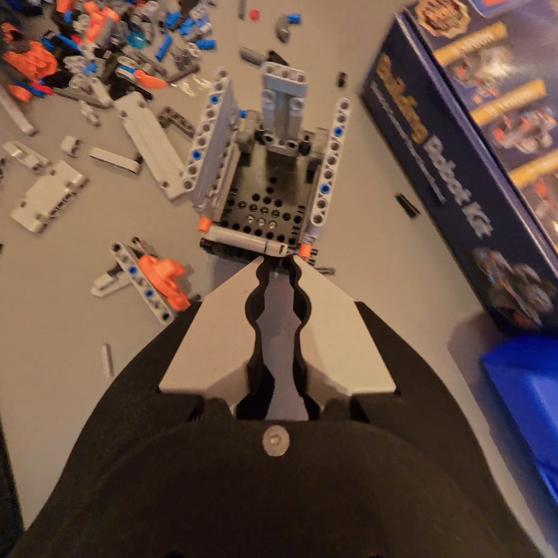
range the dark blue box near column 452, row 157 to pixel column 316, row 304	0.14 m
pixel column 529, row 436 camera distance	0.14 m
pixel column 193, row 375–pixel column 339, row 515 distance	0.05 m
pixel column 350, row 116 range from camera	0.20 m
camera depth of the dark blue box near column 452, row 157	0.15 m
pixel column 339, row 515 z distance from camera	0.04 m
